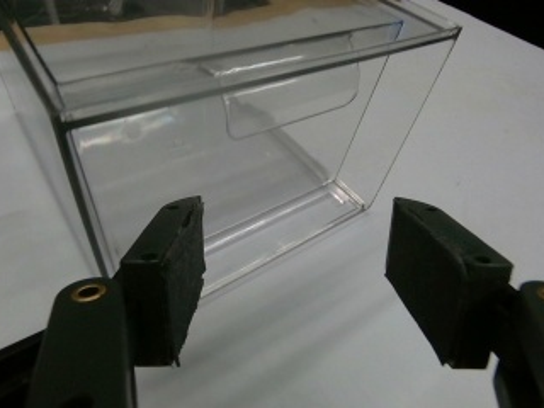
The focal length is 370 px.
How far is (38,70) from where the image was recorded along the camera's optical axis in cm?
8.6

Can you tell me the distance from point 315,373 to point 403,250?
0.304ft

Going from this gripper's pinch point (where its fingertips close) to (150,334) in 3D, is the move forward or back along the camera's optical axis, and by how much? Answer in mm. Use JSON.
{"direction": "back", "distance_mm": 42}

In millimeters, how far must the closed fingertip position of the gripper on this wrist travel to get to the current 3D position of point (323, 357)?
83

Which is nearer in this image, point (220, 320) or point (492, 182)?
point (220, 320)

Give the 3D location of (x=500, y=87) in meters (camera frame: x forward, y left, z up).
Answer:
(0.393, -0.240, 0.122)

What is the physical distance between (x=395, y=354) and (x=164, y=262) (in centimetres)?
14.2

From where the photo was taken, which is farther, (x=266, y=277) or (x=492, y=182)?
(x=492, y=182)

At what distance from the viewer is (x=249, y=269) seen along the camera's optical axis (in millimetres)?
191

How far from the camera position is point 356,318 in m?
0.182

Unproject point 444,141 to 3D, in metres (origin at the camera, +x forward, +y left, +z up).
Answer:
(0.303, -0.140, 0.050)

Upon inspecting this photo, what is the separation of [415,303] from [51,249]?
171mm

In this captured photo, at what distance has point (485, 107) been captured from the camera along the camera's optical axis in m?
0.356

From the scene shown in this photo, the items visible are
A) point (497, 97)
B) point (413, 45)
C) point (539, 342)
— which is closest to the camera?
point (539, 342)

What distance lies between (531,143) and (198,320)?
318mm

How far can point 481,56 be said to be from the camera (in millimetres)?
441

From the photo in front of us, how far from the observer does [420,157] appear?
0.930ft

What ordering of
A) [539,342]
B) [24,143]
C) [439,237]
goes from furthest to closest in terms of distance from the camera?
[24,143]
[439,237]
[539,342]

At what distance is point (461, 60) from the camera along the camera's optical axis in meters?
0.427

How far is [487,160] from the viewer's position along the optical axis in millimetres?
295

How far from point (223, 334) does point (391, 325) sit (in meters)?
0.082

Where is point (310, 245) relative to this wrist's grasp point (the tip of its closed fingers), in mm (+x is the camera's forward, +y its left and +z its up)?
(95, -15, -16)

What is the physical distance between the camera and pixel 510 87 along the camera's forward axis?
0.396 m

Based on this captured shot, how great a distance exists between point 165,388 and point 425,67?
17.5 cm

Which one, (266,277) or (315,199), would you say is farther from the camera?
(315,199)

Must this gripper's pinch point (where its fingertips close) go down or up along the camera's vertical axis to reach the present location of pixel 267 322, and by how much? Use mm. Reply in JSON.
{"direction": "down", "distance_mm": 48}

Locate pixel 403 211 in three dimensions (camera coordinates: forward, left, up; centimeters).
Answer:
(9.4, -3.3, -0.2)
